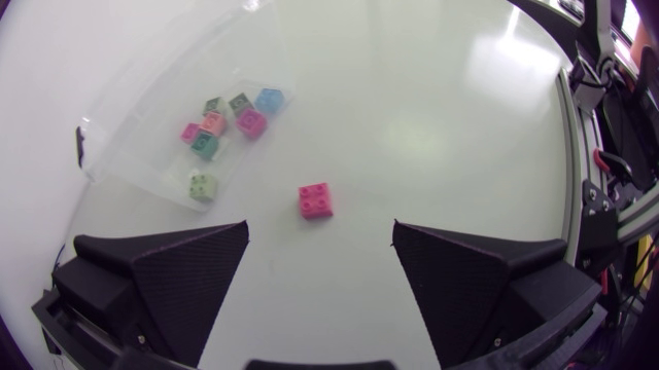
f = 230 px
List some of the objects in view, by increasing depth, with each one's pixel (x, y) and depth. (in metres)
clear plastic container: [132, 132]; 0.137 m
pink toy brick: [191, 132]; 0.211 m
light green toy brick: [218, 105]; 0.229 m
pink toy brick: [214, 123]; 0.238 m
teal toy brick: [205, 145]; 0.239 m
pink toy brick: [315, 201]; 0.240 m
teal toy brick: [241, 102]; 0.262 m
light green toy brick: [203, 188]; 0.264 m
pink toy brick: [250, 122]; 0.298 m
blue toy brick: [269, 101]; 0.309 m

